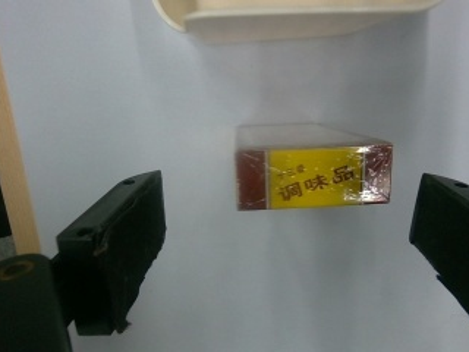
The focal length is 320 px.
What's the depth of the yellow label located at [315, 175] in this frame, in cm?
From where the picture was taken, the yellow label located at [315, 175] is about 11.9 centimetres away.

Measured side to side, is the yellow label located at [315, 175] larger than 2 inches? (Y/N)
N

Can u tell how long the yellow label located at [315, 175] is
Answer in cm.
In real life, the yellow label located at [315, 175] is about 3.5 centimetres long.

